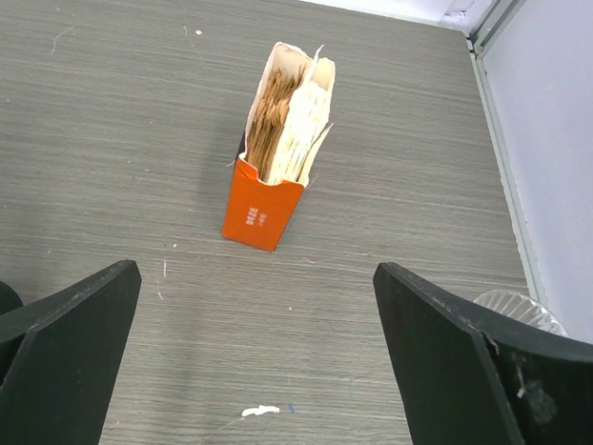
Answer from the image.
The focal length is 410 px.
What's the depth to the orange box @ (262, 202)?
322 mm.
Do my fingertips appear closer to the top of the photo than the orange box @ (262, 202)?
No.
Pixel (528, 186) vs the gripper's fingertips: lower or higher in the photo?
In the photo, pixel (528, 186) appears higher than the gripper's fingertips.
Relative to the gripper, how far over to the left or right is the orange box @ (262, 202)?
Something like 4 mm right.
